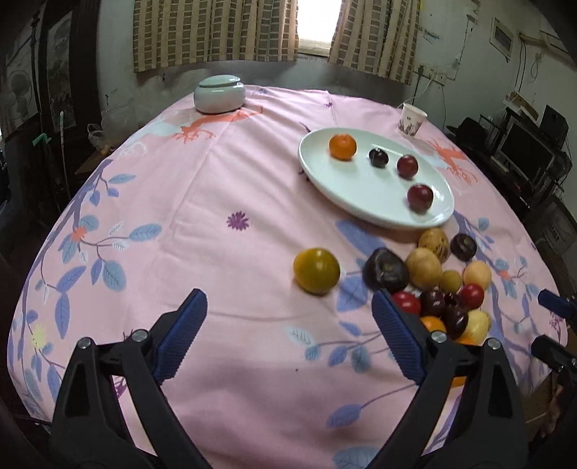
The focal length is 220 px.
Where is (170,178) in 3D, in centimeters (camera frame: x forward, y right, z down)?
(28.2, -17.0, -7.2)

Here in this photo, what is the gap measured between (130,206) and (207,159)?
142 millimetres

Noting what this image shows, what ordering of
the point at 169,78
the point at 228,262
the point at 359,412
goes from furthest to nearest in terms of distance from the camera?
1. the point at 169,78
2. the point at 228,262
3. the point at 359,412

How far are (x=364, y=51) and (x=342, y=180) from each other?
0.946 meters

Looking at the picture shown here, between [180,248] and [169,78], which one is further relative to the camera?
[169,78]

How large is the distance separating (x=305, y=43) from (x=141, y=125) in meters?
1.108

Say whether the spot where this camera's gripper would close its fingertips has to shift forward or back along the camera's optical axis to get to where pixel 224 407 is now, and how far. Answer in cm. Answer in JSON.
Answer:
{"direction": "back", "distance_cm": 1.8}

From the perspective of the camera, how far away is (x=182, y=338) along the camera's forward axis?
0.263ft

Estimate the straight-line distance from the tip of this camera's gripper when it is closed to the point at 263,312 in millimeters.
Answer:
60

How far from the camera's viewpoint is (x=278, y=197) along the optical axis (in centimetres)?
27.9

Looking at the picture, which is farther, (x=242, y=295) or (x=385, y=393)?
(x=242, y=295)

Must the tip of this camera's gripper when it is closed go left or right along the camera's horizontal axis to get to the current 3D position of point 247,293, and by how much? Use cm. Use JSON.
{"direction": "left", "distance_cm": 3.5}

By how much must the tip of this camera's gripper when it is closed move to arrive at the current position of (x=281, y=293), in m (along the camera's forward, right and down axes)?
(0.058, -0.006, 0.022)

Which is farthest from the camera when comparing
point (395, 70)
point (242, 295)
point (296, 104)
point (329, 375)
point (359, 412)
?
point (395, 70)

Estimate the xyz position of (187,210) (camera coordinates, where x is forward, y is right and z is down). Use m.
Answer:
(0.245, -0.120, -0.022)

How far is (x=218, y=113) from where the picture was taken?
1.583 feet

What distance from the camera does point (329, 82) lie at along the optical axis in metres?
1.012

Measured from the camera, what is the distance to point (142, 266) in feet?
0.608

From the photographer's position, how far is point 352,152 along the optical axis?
33.1 cm

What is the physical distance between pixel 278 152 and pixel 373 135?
19.5 cm

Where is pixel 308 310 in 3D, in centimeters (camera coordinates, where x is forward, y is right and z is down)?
(18.0, 1.7, 6.9)

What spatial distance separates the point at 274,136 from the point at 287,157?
7.6 cm

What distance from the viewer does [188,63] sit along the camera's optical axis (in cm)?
85.5

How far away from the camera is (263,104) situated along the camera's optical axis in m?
0.524

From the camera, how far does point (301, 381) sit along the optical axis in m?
0.136

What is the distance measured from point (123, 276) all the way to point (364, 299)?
0.774 feet

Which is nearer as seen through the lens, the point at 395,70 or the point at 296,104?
the point at 296,104
